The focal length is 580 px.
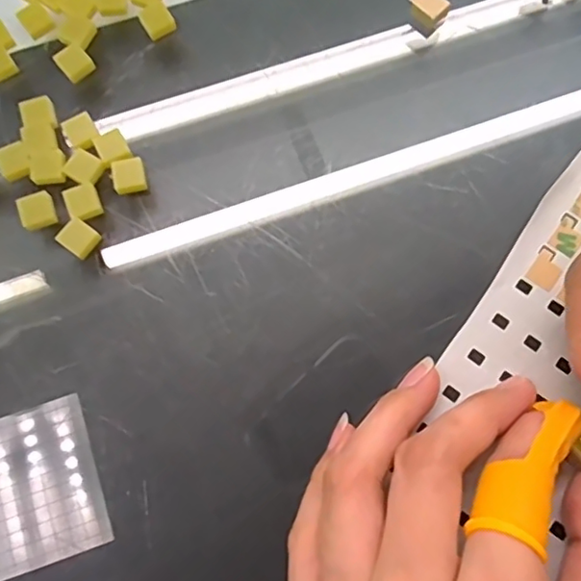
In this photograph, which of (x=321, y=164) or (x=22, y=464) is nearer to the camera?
(x=321, y=164)

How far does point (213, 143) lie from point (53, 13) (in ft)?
2.67

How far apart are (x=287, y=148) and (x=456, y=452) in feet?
3.02

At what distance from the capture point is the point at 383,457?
160 mm

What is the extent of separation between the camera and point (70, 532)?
2242 millimetres

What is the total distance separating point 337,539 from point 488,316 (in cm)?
8.7

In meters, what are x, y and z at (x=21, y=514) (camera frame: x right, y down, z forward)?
(-1.039, 0.864, 2.250)

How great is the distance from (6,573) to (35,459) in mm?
414

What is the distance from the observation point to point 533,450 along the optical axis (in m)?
0.15

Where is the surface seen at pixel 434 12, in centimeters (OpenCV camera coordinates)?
(5.3, -10.2, 21.3)

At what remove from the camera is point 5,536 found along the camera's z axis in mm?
2214

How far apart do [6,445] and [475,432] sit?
250.2 centimetres

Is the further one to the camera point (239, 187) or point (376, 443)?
point (239, 187)

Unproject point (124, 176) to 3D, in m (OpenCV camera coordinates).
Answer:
(-0.057, -0.039, 0.199)

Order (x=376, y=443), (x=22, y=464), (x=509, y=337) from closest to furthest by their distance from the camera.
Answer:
(x=376, y=443)
(x=509, y=337)
(x=22, y=464)

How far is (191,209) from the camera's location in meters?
1.03

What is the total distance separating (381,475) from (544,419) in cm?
5.0

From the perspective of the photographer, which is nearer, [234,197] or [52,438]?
[234,197]

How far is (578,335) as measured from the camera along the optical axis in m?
0.17

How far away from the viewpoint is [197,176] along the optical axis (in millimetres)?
1025

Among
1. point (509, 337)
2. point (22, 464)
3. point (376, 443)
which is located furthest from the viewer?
point (22, 464)

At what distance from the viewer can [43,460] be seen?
91.05 inches

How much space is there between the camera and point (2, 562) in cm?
218.7
